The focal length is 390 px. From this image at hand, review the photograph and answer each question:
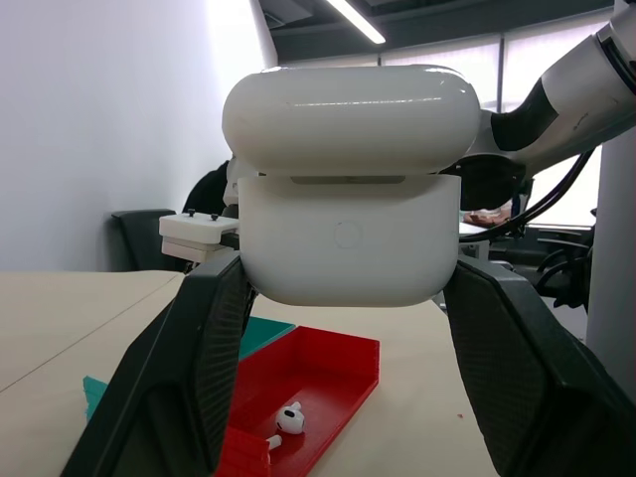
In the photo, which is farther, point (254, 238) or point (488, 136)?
point (488, 136)

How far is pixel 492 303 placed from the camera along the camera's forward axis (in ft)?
0.241

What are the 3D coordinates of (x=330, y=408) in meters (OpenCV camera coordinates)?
(0.011, 0.124, 0.290)

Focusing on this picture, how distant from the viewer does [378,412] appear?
296 millimetres

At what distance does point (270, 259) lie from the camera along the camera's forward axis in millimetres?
88

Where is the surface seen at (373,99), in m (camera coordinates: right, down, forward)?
(0.011, -0.026, 0.071)

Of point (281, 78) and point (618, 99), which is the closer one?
point (281, 78)

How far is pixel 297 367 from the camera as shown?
356 mm

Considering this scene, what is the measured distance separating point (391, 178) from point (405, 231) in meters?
0.012

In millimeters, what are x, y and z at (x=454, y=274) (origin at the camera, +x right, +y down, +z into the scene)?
(32, 8, 91)

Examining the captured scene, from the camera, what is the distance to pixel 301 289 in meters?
0.089

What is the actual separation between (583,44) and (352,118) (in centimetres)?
29.8

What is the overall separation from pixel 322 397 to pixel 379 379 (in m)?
0.072

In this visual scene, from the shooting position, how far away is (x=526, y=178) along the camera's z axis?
327 millimetres

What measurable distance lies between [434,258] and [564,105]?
267mm

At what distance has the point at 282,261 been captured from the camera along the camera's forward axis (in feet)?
0.288

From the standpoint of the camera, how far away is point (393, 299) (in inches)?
3.46

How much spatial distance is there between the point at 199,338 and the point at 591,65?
31.9 centimetres

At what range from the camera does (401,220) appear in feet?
0.278

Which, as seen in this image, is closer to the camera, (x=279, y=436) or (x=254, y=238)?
(x=254, y=238)

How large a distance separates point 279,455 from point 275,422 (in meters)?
0.035
